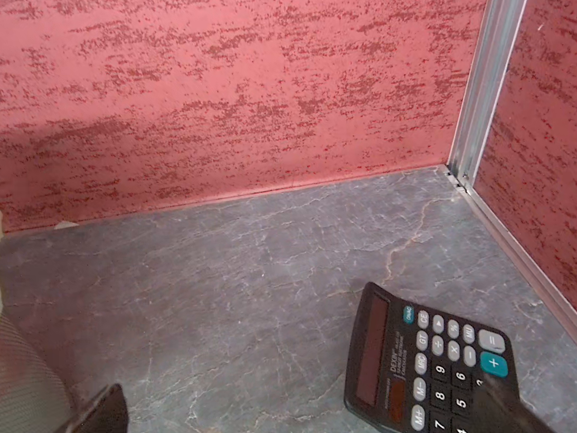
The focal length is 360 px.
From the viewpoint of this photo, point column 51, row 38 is 390 mm away.
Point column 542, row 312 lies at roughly 366 mm from the camera.
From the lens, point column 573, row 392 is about 311 mm away.
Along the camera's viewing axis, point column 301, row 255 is 448 mm out.
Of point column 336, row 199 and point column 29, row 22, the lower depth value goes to point column 29, row 22.
